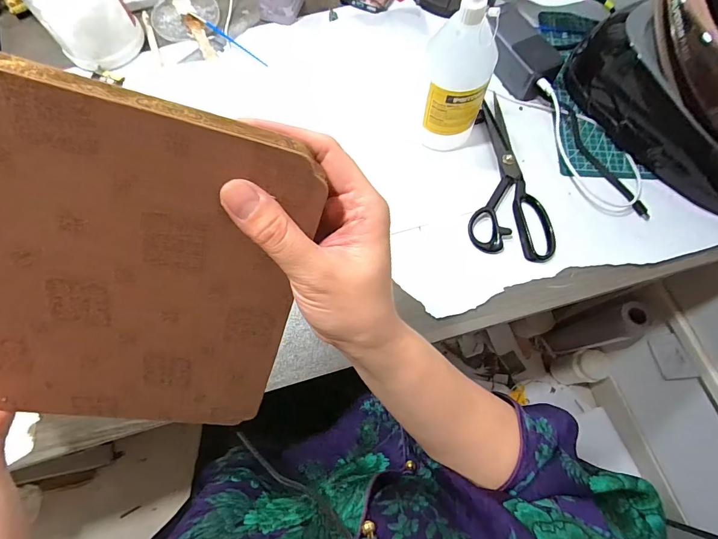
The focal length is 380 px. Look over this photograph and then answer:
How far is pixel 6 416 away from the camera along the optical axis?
26.2 centimetres

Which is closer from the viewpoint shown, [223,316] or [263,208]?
[263,208]

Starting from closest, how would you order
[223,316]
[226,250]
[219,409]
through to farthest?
[226,250] → [223,316] → [219,409]

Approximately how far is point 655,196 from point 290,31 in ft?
1.844

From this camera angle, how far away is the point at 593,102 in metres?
0.524

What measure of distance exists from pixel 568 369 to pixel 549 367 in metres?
0.056

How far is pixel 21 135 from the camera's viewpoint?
0.508ft

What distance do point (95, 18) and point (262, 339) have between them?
1.829 ft

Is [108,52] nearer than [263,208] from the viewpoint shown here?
No

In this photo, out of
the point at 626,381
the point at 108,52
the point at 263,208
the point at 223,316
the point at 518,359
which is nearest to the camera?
the point at 263,208

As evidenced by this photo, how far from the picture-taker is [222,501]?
0.315 meters

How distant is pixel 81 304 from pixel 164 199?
8.9cm

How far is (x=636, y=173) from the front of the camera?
48.0 cm

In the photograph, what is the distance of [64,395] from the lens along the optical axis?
0.262 meters

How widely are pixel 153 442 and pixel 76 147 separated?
117.2cm

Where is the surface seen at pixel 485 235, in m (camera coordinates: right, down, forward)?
(0.155, -0.042, 0.460)

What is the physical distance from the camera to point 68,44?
526 millimetres

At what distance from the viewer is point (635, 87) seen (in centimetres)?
51.1

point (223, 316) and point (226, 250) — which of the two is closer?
point (226, 250)

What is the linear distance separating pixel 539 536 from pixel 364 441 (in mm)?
203

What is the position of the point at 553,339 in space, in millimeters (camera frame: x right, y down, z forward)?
(579, 209, 1120)

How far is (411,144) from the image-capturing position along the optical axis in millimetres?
513

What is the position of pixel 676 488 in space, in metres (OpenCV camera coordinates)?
(0.826, 0.570, 0.979)
